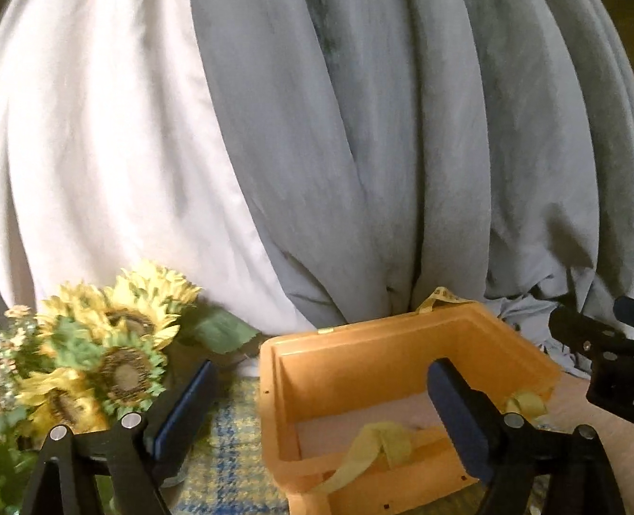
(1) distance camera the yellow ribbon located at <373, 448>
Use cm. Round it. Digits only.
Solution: 17
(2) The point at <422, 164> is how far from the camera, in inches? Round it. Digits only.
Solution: 14
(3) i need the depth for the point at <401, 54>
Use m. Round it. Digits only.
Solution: 0.30
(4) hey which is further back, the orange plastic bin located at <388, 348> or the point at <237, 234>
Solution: point at <237, 234>
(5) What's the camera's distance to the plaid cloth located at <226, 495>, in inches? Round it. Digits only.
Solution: 10
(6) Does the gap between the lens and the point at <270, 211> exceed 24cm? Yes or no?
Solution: Yes
